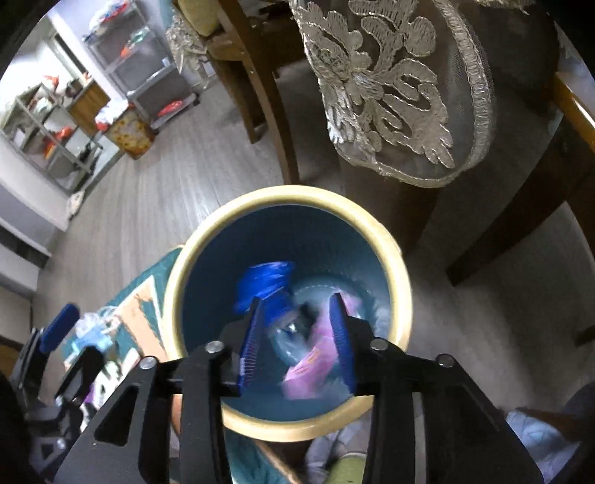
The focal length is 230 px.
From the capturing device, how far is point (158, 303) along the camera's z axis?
27.0 centimetres

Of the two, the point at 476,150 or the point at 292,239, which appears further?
the point at 292,239

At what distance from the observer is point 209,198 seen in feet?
2.183

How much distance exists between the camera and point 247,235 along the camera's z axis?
0.948 ft

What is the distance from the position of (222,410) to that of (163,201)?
0.791 meters

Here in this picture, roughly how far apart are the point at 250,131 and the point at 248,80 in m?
0.177

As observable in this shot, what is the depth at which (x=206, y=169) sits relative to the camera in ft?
2.415

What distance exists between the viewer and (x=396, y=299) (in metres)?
0.173

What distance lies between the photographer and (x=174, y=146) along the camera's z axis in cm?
90.2

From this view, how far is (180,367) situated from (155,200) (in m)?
0.902

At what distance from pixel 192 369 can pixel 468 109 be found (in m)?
0.156

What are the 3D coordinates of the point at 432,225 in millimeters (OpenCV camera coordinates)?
(300, -46, 449)

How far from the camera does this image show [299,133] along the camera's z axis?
2.228 ft

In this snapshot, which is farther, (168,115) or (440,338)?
(168,115)

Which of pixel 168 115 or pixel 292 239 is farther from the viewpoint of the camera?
pixel 168 115

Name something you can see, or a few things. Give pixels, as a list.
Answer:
- blue wrapper (264, 283)
- pink wrapper (312, 365)

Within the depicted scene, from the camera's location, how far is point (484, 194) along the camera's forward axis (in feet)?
1.427

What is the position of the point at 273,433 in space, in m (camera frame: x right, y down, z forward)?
(-0.021, 0.161, 0.149)
